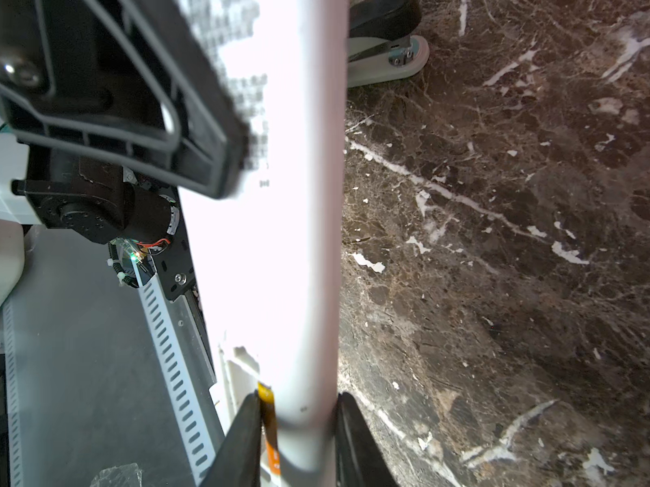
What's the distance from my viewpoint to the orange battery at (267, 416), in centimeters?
8.2 centimeters.

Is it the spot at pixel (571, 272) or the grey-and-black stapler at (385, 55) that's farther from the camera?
The grey-and-black stapler at (385, 55).

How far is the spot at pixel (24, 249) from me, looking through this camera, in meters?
0.500 meters.

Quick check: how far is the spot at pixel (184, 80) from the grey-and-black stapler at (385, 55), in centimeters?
28.3 centimeters.

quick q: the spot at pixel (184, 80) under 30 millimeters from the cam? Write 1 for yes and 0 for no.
0

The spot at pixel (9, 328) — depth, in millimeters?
463 millimeters.

